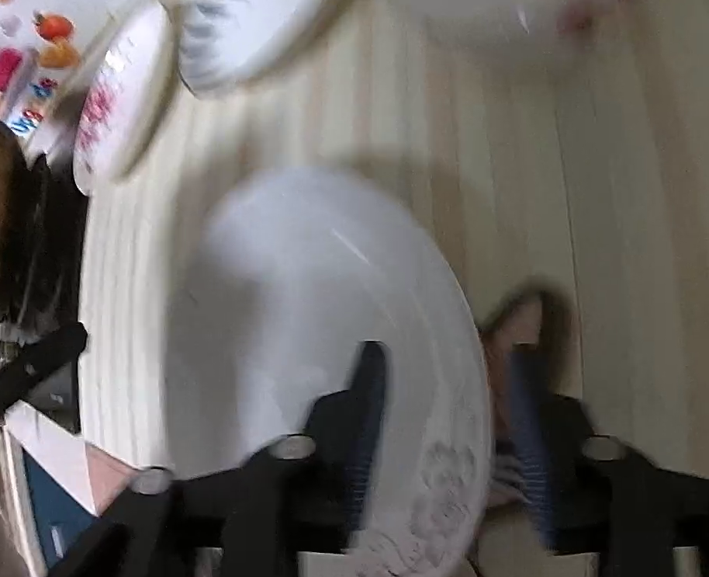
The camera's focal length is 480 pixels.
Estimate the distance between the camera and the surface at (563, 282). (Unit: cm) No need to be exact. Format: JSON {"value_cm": 16}
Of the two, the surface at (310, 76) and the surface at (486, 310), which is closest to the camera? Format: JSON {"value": "surface at (486, 310)"}
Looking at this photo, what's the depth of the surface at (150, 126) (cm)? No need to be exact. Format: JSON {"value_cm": 41}
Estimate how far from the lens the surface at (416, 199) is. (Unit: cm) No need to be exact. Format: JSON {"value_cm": 21}
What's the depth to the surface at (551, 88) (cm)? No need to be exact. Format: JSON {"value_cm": 17}
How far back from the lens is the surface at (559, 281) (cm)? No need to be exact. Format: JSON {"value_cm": 16}
